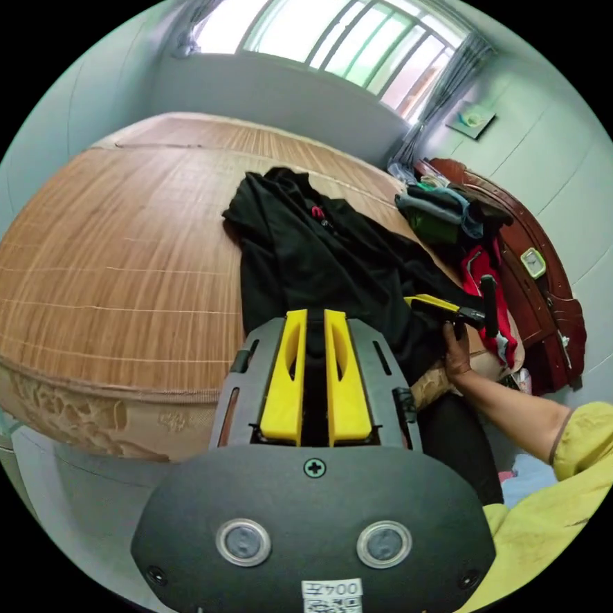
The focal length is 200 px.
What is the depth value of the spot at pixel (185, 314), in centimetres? 27.2
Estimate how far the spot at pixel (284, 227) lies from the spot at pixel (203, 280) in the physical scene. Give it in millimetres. 214
